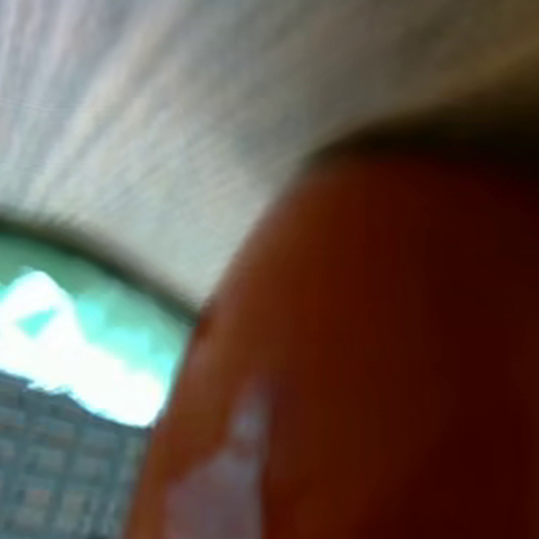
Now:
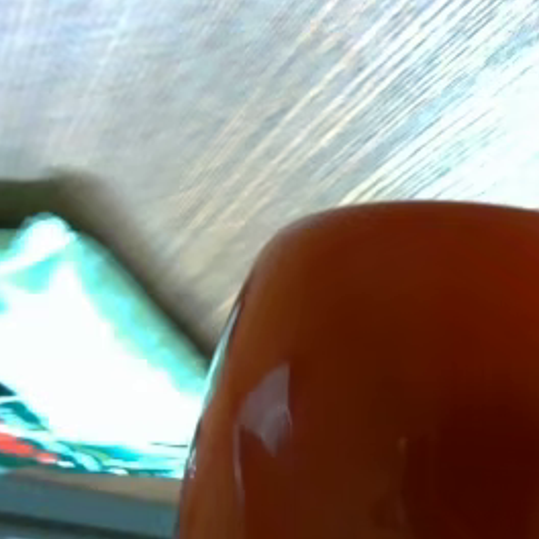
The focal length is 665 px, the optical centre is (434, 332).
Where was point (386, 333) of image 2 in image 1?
moved
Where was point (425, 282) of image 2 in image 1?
moved
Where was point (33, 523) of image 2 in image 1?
hidden
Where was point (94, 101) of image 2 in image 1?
[85, 183]
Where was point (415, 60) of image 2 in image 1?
out of view
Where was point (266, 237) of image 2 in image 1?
hidden
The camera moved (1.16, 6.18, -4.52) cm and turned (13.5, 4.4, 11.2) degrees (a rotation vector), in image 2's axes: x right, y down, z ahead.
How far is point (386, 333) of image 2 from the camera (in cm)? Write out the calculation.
In image 1: it moved, so can't triangulate
Depth: about 6.4 cm
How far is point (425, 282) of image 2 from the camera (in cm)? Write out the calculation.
In image 1: it moved, so can't triangulate
Depth: about 6.5 cm
